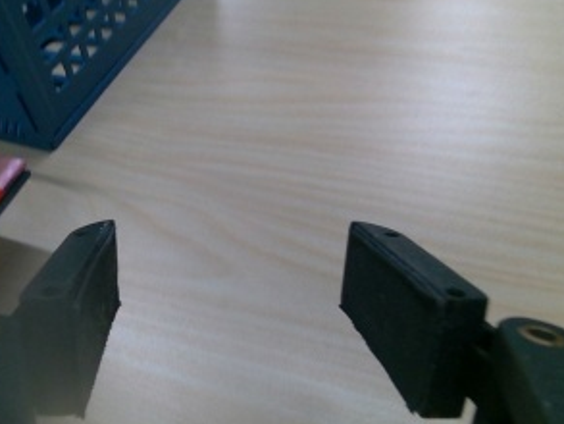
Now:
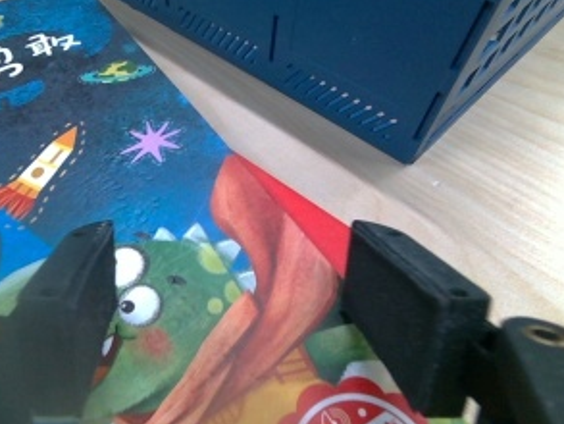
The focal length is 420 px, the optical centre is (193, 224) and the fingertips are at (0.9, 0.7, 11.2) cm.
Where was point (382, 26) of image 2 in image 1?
out of view
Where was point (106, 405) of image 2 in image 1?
out of view
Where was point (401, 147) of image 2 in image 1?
[38, 140]
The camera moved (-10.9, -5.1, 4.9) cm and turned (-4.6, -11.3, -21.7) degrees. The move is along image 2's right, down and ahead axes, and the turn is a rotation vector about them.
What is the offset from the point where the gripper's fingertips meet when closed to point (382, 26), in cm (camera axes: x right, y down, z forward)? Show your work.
Match in image 1: out of view, so can't triangulate
Depth ≈ 16.3 cm
Right of the camera = (x − centre x) × depth ÷ focal length = (382 − 193) × 16.3 ÷ 420 = 7.3 cm
Down from the camera = (y − centre y) × depth ÷ focal length = (26 − 224) × 16.3 ÷ 420 = -7.7 cm
From the fingertips = (right, down, depth) − fingertips = (7.3, -7.7, 16.3) − (0.9, 0.7, 11.2) = (6.4, -8.4, 5.1) cm
Between the fingers? no
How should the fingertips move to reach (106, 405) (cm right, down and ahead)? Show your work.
Match in image 1: out of view, so can't triangulate
Depth ≈ 8.3 cm
Right of the camera = (x − centre x) × depth ÷ focal length = (106 − 193) × 8.3 ÷ 420 = -1.7 cm
Down from the camera = (y − centre y) × depth ÷ focal length = (405 − 224) × 8.3 ÷ 420 = 3.6 cm
From the fingertips = (right, down, depth) − fingertips = (-1.7, 3.6, 8.3) − (0.9, 0.7, 11.2) = (-2.6, 2.9, -2.9) cm
Between the fingers? no
